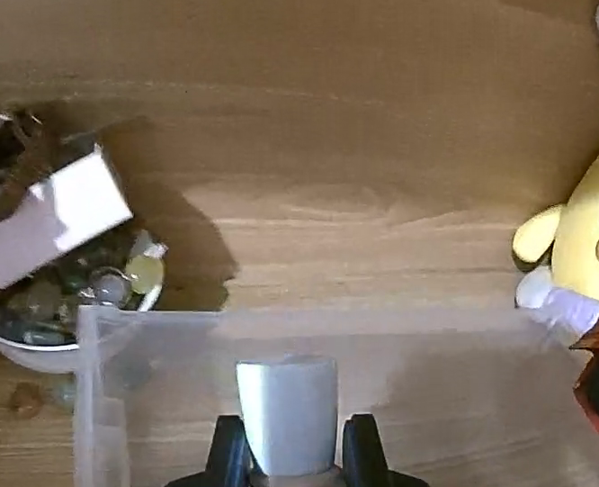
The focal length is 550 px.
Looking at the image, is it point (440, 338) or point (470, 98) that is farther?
point (470, 98)

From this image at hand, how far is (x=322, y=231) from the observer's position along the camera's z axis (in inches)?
14.66

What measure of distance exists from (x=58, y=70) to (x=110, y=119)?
0.133 feet

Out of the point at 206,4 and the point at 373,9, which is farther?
the point at 373,9

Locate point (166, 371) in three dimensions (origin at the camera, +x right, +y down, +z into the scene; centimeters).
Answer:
(-6.1, 5.8, 24.2)

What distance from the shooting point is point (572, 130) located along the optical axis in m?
0.376

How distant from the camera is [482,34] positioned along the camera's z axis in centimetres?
31.1

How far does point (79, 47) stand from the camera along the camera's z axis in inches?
9.97

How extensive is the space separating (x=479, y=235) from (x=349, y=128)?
0.154 meters

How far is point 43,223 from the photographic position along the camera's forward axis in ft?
0.737

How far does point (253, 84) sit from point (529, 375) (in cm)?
23.6

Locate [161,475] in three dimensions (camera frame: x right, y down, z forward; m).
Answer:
(-0.066, 0.109, 0.240)

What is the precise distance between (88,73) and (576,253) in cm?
32.9

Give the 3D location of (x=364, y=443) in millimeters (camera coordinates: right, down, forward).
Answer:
(13, 39, 103)

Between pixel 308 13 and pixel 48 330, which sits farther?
pixel 308 13

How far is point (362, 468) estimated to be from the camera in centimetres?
9.4

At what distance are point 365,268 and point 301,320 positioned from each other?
0.167 meters

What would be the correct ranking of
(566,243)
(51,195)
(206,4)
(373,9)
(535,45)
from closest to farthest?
(51,195) < (206,4) < (373,9) < (535,45) < (566,243)

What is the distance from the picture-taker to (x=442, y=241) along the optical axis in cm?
40.9

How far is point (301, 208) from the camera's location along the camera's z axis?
355mm

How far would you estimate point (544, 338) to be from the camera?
0.302m

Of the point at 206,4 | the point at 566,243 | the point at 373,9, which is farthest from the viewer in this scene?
the point at 566,243

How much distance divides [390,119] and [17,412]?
27.2 centimetres
